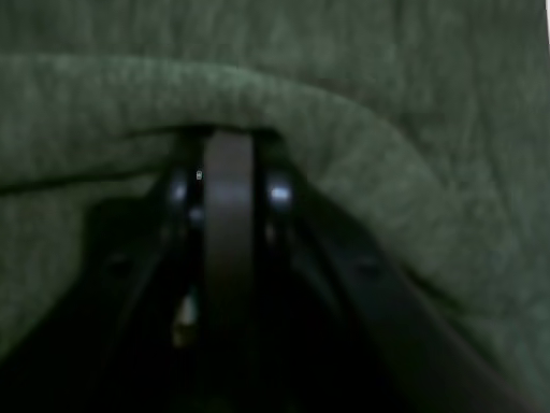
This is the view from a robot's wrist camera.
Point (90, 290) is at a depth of 0.077 m.
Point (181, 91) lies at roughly 0.105 m from the camera.
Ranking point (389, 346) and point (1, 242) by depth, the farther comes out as point (1, 242).
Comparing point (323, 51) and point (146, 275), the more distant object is point (323, 51).
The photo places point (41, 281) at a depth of 0.104 m.
